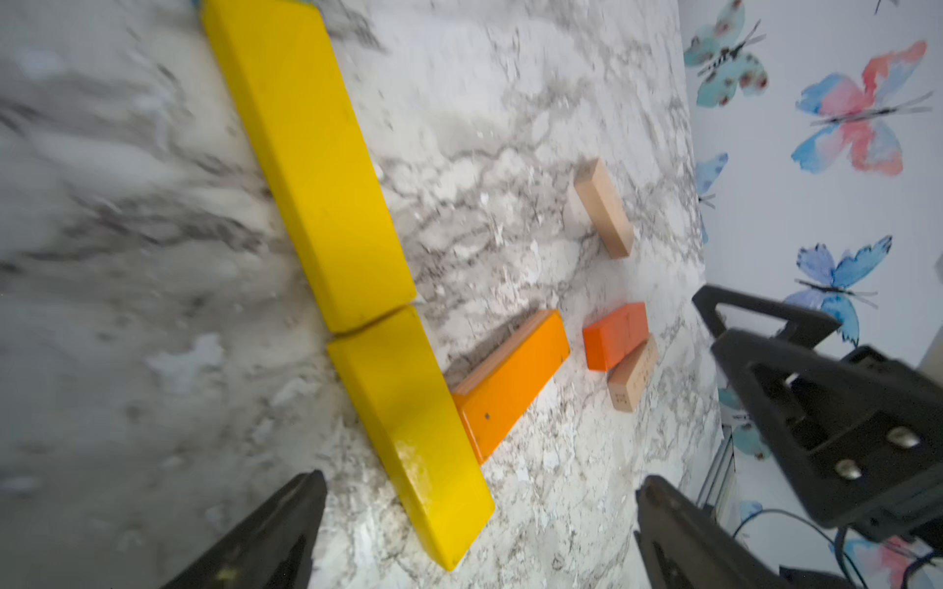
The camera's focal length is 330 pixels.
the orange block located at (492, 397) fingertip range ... 56 mm
